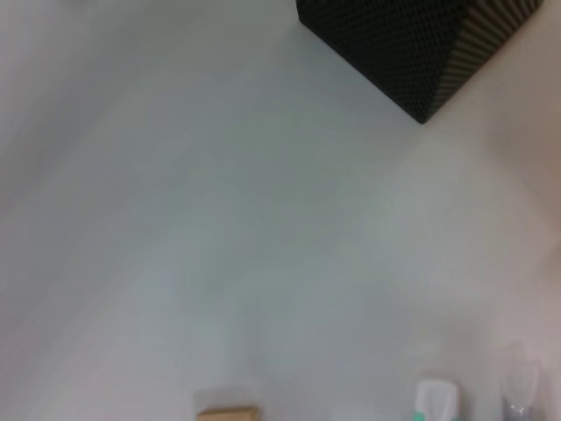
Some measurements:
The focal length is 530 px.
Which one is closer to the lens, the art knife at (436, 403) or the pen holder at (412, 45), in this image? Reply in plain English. The pen holder is the nearer one.
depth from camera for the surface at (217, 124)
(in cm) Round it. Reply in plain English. Looks like 23 cm.
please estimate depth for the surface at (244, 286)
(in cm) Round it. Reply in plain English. I'd say 21 cm.
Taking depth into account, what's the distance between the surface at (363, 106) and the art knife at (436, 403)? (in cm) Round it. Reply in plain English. 12 cm or so.
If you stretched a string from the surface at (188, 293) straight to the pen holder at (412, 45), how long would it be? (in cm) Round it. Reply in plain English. I'd say 13 cm.
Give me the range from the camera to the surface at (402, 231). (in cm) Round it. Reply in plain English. 21 cm.
